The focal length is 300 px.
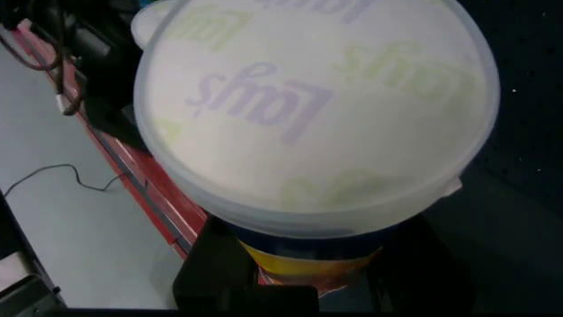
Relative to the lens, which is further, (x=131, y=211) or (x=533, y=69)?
(x=131, y=211)

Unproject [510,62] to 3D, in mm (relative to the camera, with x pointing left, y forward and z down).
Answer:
(-229, 293, -96)

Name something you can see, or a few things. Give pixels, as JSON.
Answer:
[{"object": "white lid", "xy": [309, 113]}]

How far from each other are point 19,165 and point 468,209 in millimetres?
1879

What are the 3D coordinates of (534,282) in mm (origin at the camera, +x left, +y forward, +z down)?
(-245, 285, 120)

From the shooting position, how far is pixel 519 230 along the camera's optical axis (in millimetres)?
318

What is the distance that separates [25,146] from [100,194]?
55.2 cm

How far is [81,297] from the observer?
112.9 cm

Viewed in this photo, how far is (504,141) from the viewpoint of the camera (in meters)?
0.34

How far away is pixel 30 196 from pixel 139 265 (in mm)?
680

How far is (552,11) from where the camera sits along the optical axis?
251 millimetres

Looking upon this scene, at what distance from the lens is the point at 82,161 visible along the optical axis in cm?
145.3

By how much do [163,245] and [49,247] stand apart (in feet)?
1.63

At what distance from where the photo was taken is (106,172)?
141.2 centimetres

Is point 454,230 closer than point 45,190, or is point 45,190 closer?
point 454,230

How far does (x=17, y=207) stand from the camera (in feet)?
4.39

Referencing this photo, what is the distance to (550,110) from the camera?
291 millimetres

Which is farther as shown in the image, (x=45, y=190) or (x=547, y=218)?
(x=45, y=190)
